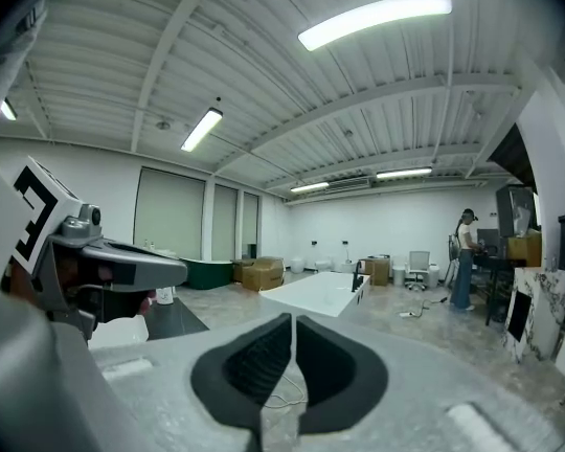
Comparing how far the spot at (387, 260) and the spot at (290, 268) are from the camera, the farther is the spot at (290, 268).
The spot at (385, 212) appears at a camera distance of 4.0 metres.
The spot at (250, 183) has a depth from the camera of 4.7 metres.
